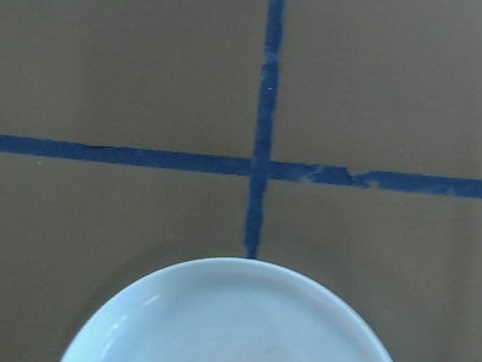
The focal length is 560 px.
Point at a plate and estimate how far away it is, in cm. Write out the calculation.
Position in the image: (194, 321)
Endpoints: (69, 346), (381, 346)
Size in pixels = 381 − 69 = 312 px
Real size ≈ 15.9 cm
Distance from the camera = focal length × real size ÷ size in pixels = 560 × 15.9 ÷ 312 = 28.5 cm
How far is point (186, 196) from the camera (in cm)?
31.1
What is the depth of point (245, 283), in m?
0.29
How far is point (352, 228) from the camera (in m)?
0.30
